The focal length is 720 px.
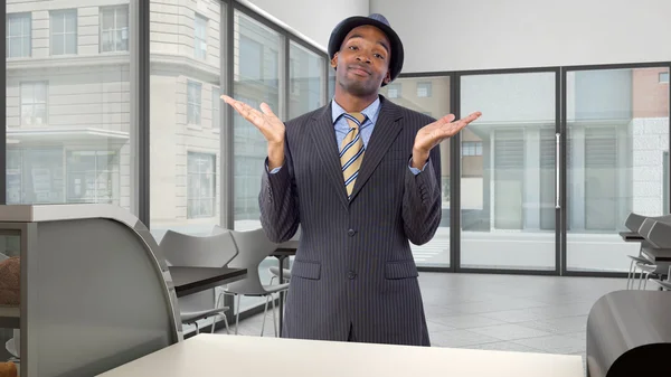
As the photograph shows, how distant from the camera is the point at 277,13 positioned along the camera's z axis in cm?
657

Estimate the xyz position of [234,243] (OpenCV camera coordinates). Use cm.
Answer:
(-63, 34, 447)

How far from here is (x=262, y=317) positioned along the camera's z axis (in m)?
6.44

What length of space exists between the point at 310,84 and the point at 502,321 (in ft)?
11.4

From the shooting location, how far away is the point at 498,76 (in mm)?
9336

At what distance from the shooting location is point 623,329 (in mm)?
740

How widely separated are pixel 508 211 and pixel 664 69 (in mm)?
2538

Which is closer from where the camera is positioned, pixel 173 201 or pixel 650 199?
pixel 173 201

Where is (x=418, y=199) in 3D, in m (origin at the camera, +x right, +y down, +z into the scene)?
(0.21, 0.03, 1.82)

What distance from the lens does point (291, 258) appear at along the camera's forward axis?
798 centimetres

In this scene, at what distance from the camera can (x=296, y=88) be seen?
7602mm

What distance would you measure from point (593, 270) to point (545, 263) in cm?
58

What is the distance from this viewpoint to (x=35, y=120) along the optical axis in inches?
146

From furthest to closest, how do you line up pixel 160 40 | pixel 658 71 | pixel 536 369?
1. pixel 658 71
2. pixel 160 40
3. pixel 536 369

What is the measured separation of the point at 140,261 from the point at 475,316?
18.0 feet

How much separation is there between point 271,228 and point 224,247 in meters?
2.55

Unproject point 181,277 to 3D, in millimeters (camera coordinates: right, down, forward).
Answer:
(-701, 408, 3297)

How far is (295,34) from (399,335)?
579 cm

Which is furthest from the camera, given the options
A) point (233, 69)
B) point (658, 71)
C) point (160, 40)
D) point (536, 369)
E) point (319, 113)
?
point (658, 71)

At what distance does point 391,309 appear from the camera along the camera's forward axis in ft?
6.18

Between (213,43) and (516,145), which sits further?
(516,145)

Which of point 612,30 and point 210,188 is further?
point 612,30

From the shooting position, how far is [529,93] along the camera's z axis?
9242 mm
